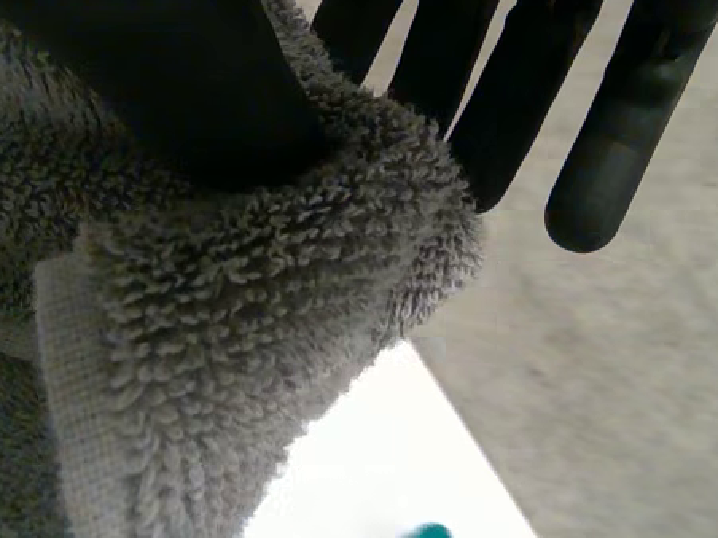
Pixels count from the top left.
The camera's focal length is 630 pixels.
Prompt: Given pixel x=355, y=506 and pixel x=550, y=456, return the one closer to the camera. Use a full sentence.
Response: In the comparison between pixel x=355, y=506 and pixel x=550, y=456, the closer to the camera is pixel x=355, y=506.

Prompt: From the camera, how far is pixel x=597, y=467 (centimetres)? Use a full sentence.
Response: As far as I can tell, pixel x=597, y=467 is 69.6 cm from the camera.

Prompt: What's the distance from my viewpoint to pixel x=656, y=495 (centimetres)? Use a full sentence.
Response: Pixel x=656, y=495 appears at a camera distance of 67.1 cm.

